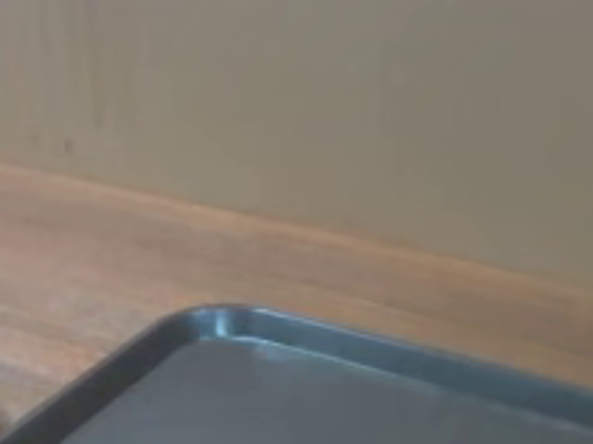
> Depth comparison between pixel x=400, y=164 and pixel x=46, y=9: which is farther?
Pixel x=46, y=9
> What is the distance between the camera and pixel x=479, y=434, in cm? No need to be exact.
44 centimetres
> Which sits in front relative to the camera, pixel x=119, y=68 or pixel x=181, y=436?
Pixel x=181, y=436
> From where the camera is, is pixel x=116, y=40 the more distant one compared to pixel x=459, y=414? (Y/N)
Y
